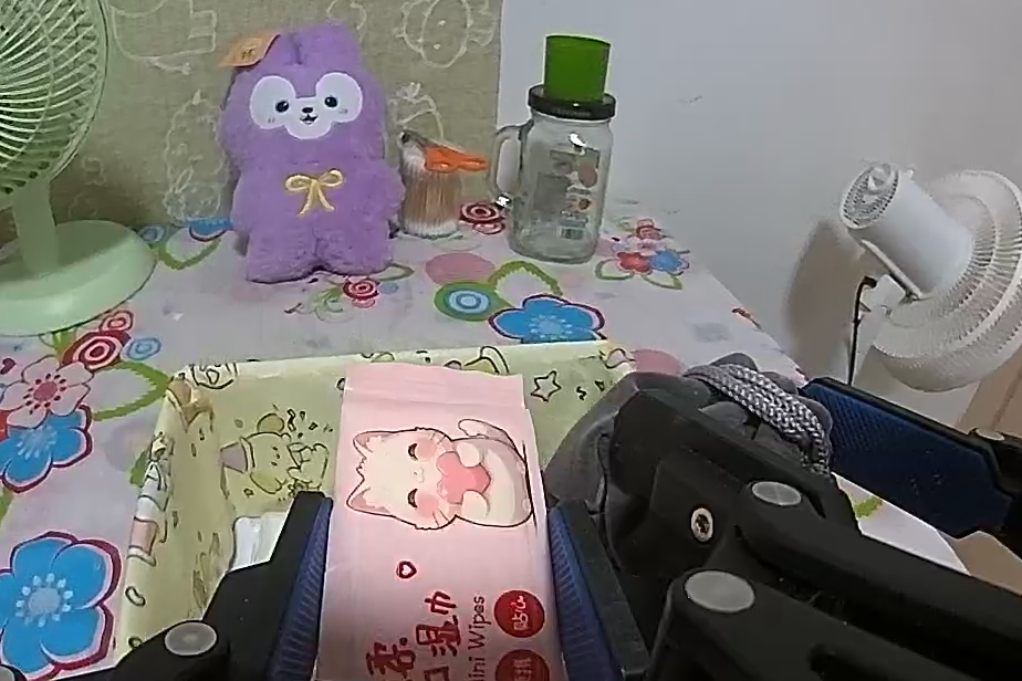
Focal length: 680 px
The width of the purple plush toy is 12.1 centimetres.
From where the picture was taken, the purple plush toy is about 50.5 centimetres away.
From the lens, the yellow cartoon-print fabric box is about 28.4 centimetres away.
